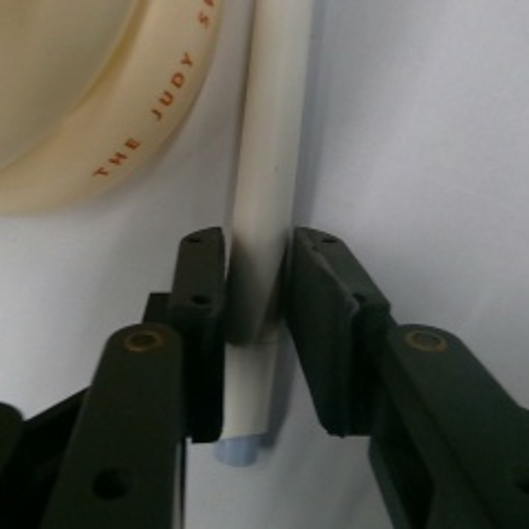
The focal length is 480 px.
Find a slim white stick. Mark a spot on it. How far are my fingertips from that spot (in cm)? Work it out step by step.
Where the fingertips would meet: pixel (269, 273), depth ≈ 11.2 cm
Slim white stick: pixel (267, 199), depth ≈ 9.5 cm
Ahead = object depth − fingertip depth = 9.5 − 11.2 = -1.7 cm
Right of the fingertips ≈ -0.2 cm
Down from the fingertips ≈ -1.5 cm
Distance = √(ahead² + right² + down²) = √((-1.7)² + (-0.2)² + (-1.5)²) = 2.3 cm
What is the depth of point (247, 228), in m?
0.10
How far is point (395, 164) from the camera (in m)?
0.10
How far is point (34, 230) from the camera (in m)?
0.13
